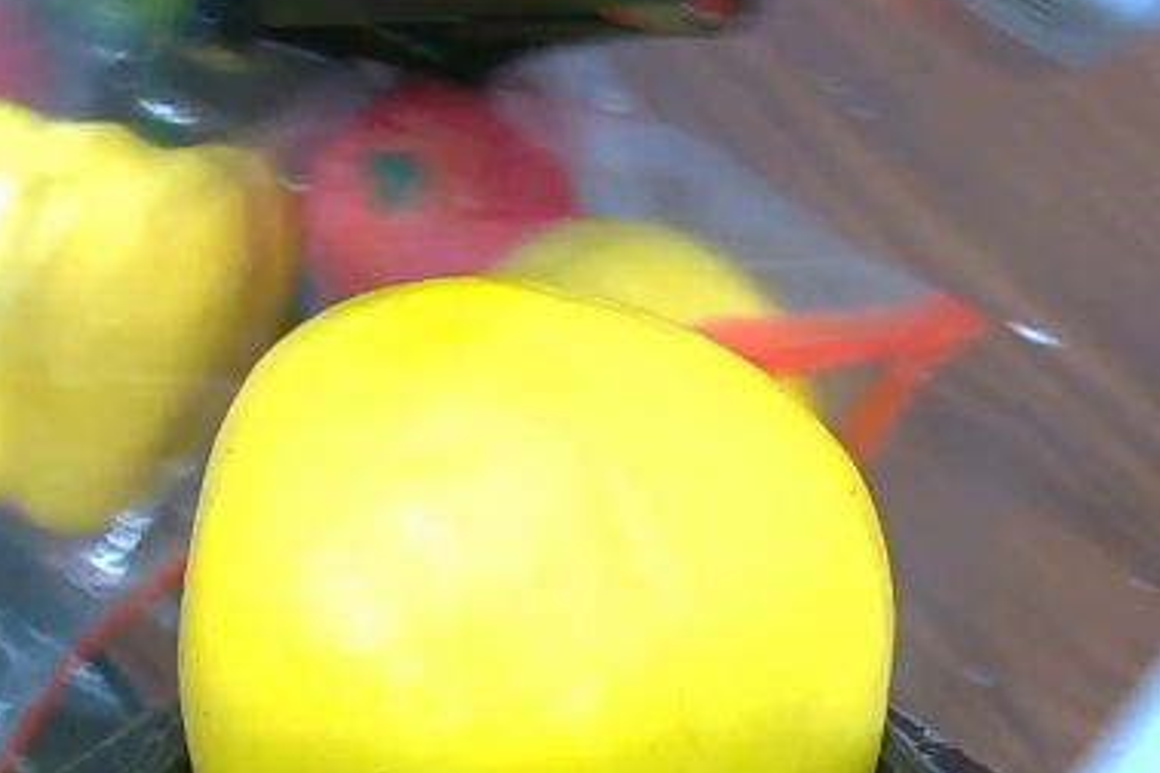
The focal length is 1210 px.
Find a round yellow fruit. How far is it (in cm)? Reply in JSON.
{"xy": [538, 630], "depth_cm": 9.8}
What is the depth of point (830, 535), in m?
0.113
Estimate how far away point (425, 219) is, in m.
0.260
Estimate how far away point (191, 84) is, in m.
0.258
